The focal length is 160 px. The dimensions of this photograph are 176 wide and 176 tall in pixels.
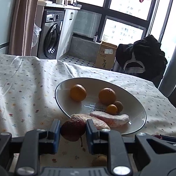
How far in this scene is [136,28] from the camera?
9.074 feet

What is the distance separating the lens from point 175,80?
1322mm

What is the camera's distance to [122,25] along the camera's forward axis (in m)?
2.809

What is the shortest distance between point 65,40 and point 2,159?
8.786 ft

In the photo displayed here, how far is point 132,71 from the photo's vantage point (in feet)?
4.404

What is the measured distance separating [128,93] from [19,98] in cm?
27.2

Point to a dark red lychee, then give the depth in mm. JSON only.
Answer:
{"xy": [73, 129], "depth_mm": 129}

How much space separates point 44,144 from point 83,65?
2.663 m

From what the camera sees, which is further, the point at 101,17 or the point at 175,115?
the point at 101,17

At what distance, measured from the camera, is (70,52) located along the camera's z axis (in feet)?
9.941

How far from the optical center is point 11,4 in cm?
99.8

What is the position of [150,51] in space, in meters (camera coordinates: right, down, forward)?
(0.523, -0.297, 1.271)

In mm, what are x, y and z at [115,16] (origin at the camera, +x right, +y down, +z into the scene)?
(506, -1271, 2715)

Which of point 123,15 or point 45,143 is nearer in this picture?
point 45,143

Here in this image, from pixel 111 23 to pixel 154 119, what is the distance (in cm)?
273.9

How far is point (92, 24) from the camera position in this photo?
288.8 centimetres

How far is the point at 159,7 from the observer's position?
2.186 meters

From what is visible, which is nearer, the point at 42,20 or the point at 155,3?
the point at 42,20
